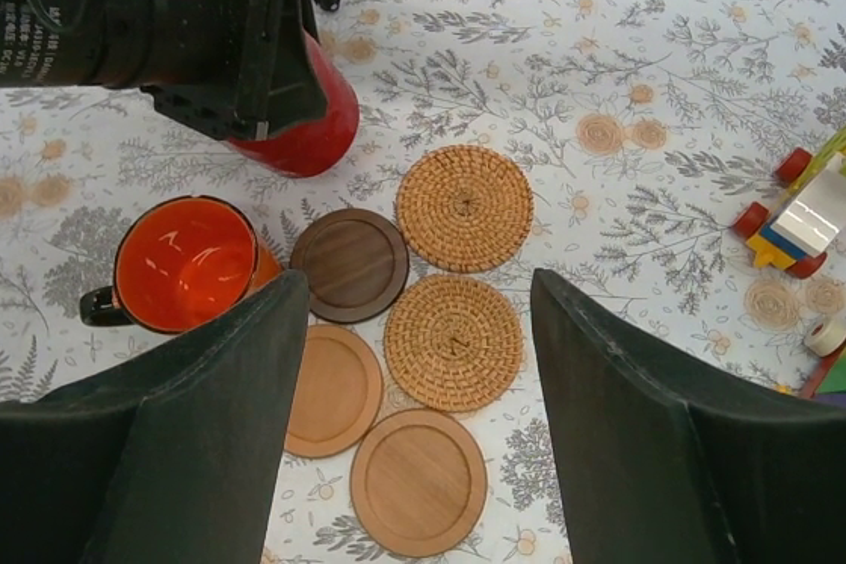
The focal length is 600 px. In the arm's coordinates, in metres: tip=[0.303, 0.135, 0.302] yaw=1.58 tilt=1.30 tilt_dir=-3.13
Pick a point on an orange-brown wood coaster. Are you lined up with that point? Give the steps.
Orange-brown wood coaster: pixel (417, 487)
Going straight down, the gripper lands at: (437, 408)
Gap right in the image ≈ -0.013 m
Gap up in the image ≈ -0.050 m
Image right, in the arm's axes = (cos(yaw), sin(yaw)) = (cos(1.58), sin(1.58)) = (-0.009, 1.000)
Image up, in the arm's axes = (-sin(yaw), cos(yaw)) = (-1.000, -0.009)
Move = gap right · image right + gap up · image up = -0.013 · (-0.009, 1.000) + (-0.050) · (-1.000, -0.009) = (0.050, -0.013) m
New position = tip + move = (0.303, 0.135) + (0.050, -0.013) = (0.353, 0.122) m
Length of the move = √(0.050² + (-0.013)²) = 0.052 m
Lined up (within 0.02 m)? 0.052 ≥ 0.02, so no
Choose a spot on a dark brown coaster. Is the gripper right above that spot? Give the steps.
Dark brown coaster: pixel (354, 257)
Going straight down, the gripper lands at: (437, 408)
Gap right in the image ≈ -0.062 m
Gap up in the image ≈ 0.109 m
Image right, in the arm's axes = (cos(yaw), sin(yaw)) = (cos(1.58), sin(1.58)) = (-0.009, 1.000)
Image up, in the arm's axes = (-sin(yaw), cos(yaw)) = (-1.000, -0.009)
Move = gap right · image right + gap up · image up = -0.062 · (-0.009, 1.000) + 0.109 · (-1.000, -0.009) = (-0.108, -0.063) m
New position = tip + move = (0.303, 0.135) + (-0.108, -0.063) = (0.195, 0.072) m
Length of the move = √((-0.108)² + (-0.063)²) = 0.125 m
Lined up (within 0.02 m)? 0.125 ≥ 0.02, so no
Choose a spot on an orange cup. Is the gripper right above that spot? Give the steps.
Orange cup: pixel (192, 257)
Going straight down, the gripper lands at: (437, 408)
Gap right in the image ≈ -0.173 m
Gap up in the image ≈ 0.100 m
Image right, in the arm's axes = (cos(yaw), sin(yaw)) = (cos(1.58), sin(1.58)) = (-0.009, 1.000)
Image up, in the arm's axes = (-sin(yaw), cos(yaw)) = (-1.000, -0.009)
Move = gap right · image right + gap up · image up = -0.173 · (-0.009, 1.000) + 0.100 · (-1.000, -0.009) = (-0.098, -0.174) m
New position = tip + move = (0.303, 0.135) + (-0.098, -0.174) = (0.205, -0.039) m
Length of the move = √((-0.098)² + (-0.174)²) = 0.200 m
Lined up (within 0.02 m)? 0.200 ≥ 0.02, so no
